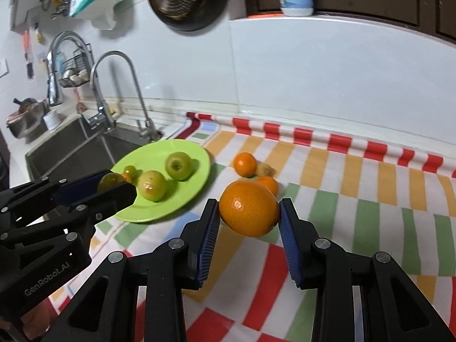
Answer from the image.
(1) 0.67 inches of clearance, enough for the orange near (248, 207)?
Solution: no
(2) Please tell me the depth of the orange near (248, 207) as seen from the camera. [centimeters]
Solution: 10.7 centimeters
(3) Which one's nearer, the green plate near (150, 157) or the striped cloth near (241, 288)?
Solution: the striped cloth
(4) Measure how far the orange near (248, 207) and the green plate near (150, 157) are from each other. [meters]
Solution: 0.376 meters
